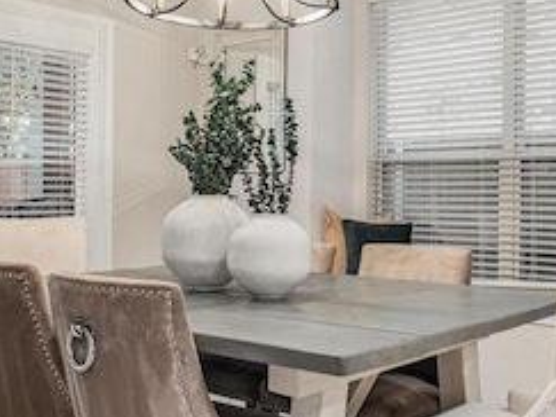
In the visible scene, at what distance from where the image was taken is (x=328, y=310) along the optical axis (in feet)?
6.52

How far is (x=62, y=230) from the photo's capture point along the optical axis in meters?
3.12

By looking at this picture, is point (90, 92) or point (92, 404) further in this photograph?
point (90, 92)

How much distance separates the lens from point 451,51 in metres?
4.23

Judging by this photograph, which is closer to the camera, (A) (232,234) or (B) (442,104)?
(A) (232,234)

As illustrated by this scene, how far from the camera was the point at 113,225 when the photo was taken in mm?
4545

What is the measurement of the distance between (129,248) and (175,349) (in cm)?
320

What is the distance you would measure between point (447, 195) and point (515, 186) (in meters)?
0.43

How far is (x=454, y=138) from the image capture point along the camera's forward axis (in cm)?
422

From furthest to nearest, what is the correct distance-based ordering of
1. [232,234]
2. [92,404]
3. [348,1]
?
[348,1], [232,234], [92,404]

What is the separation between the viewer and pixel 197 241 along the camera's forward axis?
235 cm

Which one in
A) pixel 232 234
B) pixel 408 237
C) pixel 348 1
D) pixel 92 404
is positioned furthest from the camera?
pixel 348 1

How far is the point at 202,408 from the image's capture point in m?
1.58

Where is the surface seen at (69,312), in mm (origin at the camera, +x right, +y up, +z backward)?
(-445, -223, -1659)

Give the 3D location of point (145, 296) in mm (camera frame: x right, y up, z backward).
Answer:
(-260, -174, -1519)

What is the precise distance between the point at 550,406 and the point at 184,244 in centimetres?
126

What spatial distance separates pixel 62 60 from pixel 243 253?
260 cm

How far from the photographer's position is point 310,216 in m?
4.40

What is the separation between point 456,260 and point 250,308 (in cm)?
107

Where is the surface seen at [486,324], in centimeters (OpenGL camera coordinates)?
(50, -27, -176)

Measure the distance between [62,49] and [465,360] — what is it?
3021mm

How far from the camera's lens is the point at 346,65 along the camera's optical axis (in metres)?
4.60

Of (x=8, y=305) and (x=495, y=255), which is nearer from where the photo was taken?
(x=8, y=305)
